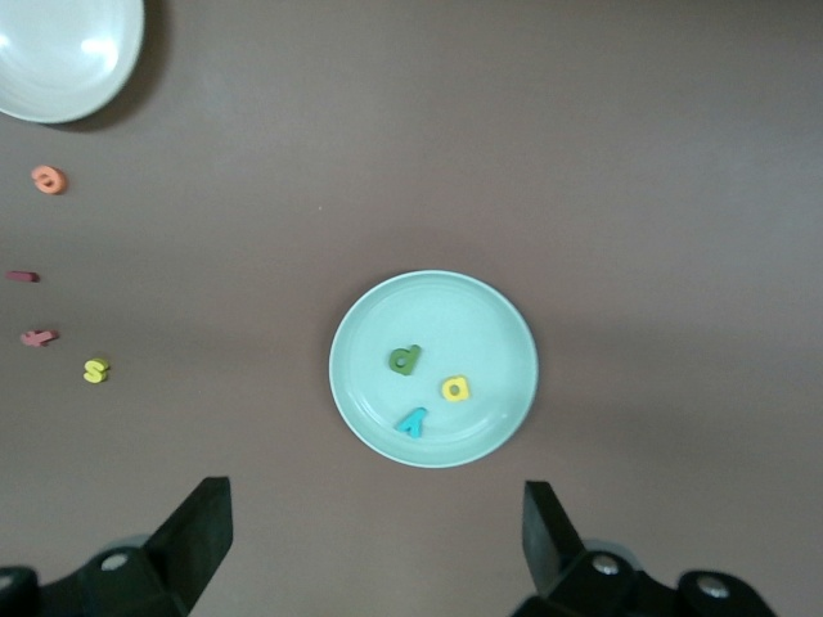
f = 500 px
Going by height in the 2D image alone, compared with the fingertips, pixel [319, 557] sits lower.
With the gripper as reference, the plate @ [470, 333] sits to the right.
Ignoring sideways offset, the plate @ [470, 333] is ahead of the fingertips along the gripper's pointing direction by 32 cm.
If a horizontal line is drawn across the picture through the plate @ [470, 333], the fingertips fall below it.
